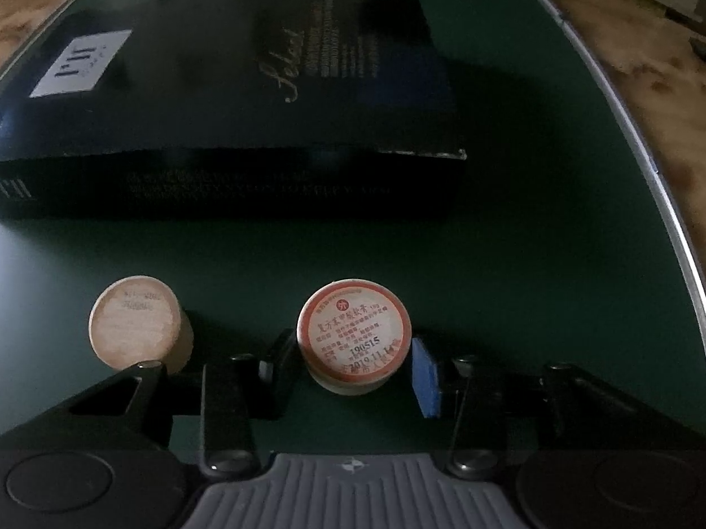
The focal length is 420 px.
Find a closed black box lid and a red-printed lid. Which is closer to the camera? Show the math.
Closed black box lid: at (221, 104), depth ~ 17.5 cm
Red-printed lid: at (353, 335), depth ~ 13.4 cm
Comparison: 13.4 < 17.5
Closer to the camera: red-printed lid
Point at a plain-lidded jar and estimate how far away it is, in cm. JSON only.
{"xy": [133, 321], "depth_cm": 14.2}
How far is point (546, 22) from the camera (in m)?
0.36
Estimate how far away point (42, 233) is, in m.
0.18
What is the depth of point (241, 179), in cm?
17.5
